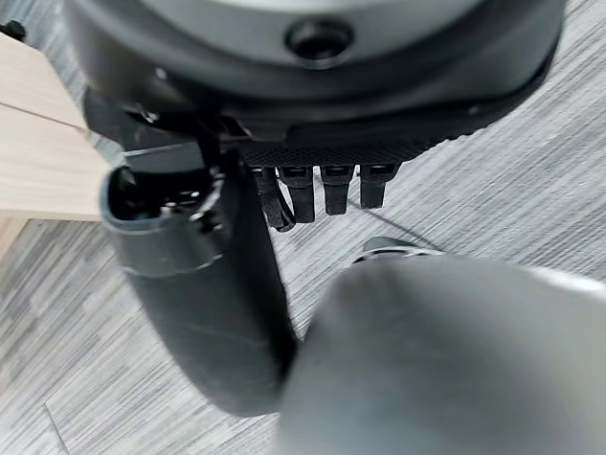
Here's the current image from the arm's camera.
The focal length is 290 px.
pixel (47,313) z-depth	0.987m.
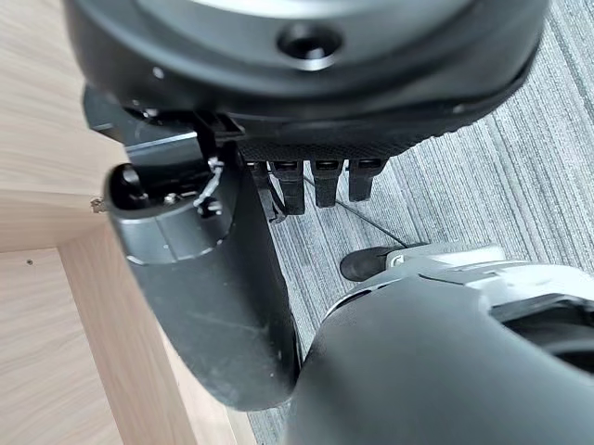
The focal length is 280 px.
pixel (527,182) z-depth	0.515m.
